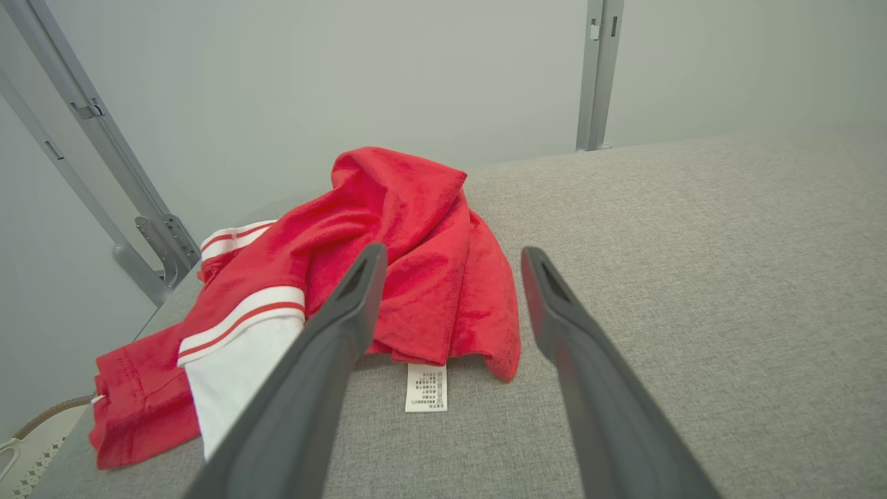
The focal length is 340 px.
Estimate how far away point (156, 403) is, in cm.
19.5
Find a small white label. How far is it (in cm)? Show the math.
Pixel: (426, 387)
Endpoints: (406, 388), (447, 388)
Size in the image = 447 − 406 = 41 px
True size ≈ 2.5 cm
Distance = focal length × true size ÷ size in the image = 340 × 2.5 ÷ 41 = 20.7 cm
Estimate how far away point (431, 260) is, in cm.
20.9
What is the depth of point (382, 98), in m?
0.626
